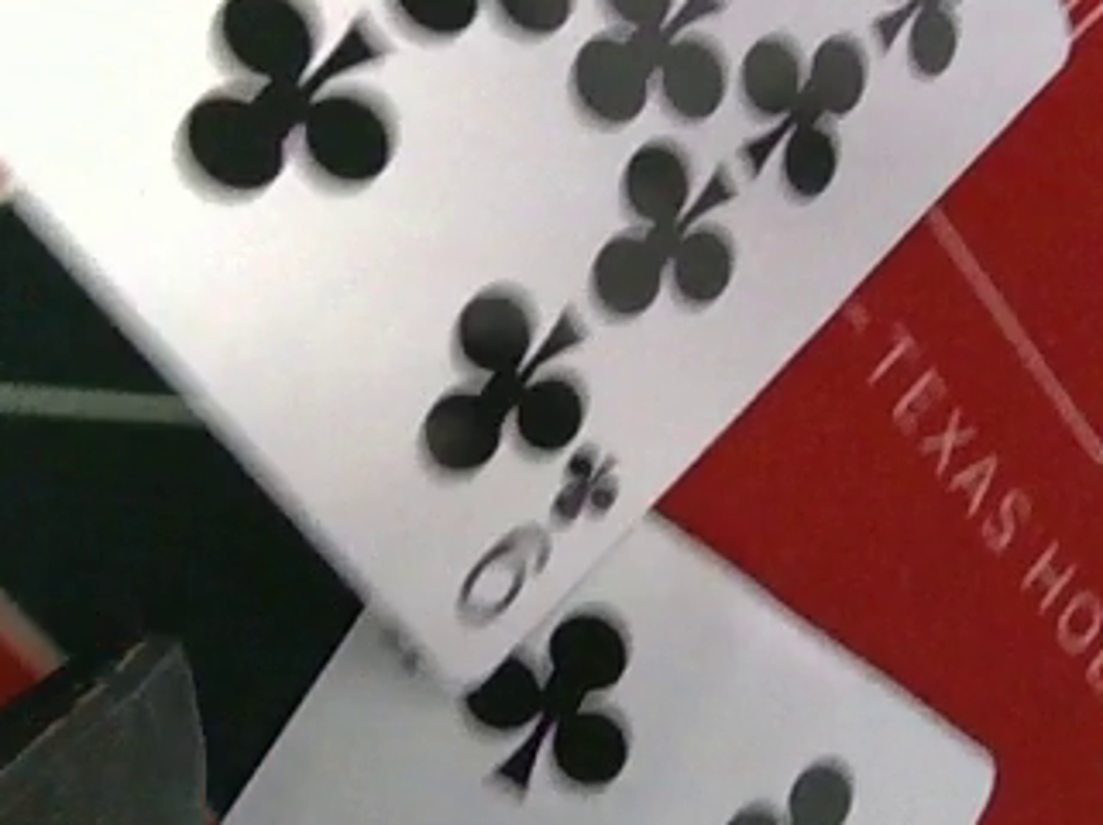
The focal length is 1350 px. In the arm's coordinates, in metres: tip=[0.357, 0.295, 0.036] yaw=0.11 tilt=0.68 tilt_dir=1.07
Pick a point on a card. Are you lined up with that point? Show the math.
Card: at (475, 101)
Spot straight below the gripper: (579, 668)
Error right in the picture ≈ -0.014 m
Error up in the picture ≈ 0.044 m
Picture right, in the arm's axes = (cos(yaw), sin(yaw)) = (cos(0.11), sin(0.11)) = (0.994, 0.110)
Picture up, in the arm's axes = (-sin(yaw), cos(yaw)) = (-0.110, 0.994)
Move = error right × picture right + error up × picture up = -0.014 × (0.994, 0.110) + 0.044 × (-0.110, 0.994) = (-0.019, 0.042) m
Goal = tip + move = (0.357, 0.295) + (-0.019, 0.042) = (0.338, 0.337) m
Length of the move = √((-0.019)² + 0.042²) = 0.046 m
Lined up (within 0.02 m)? 0.046 ≥ 0.02, so no
